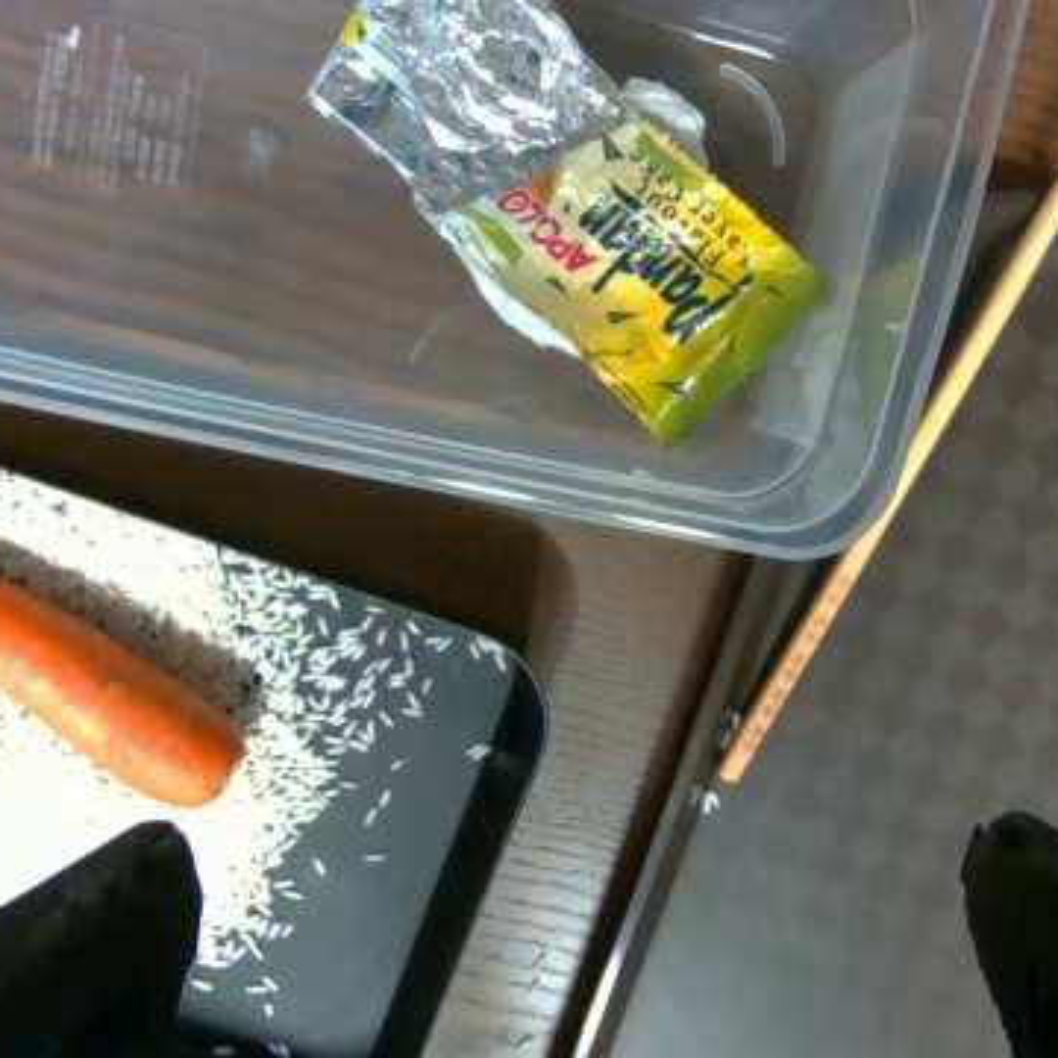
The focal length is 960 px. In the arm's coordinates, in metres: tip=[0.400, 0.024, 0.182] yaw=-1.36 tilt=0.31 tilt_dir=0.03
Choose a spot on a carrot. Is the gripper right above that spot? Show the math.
Carrot: pixel (113, 703)
Where the gripper would land: (547, 548)
Error right in the picture ≈ -0.117 m
Error up in the picture ≈ -0.037 m
Picture right, in the arm's axes = (cos(yaw), sin(yaw)) = (cos(-1.36), sin(-1.36)) = (0.209, -0.978)
Picture up, in the arm's axes = (-sin(yaw), cos(yaw)) = (0.978, 0.209)
Move = error right × picture right + error up × picture up = -0.117 × (0.209, -0.978) + (-0.037) × (0.978, 0.209) = (-0.061, 0.107) m
New position = tip + move = (0.400, 0.024) + (-0.061, 0.107) = (0.339, 0.131) m
Distance to move = √((-0.061)² + 0.107²) = 0.123 m
Lined up (within 0.02 m)? 0.123 ≥ 0.02, so no
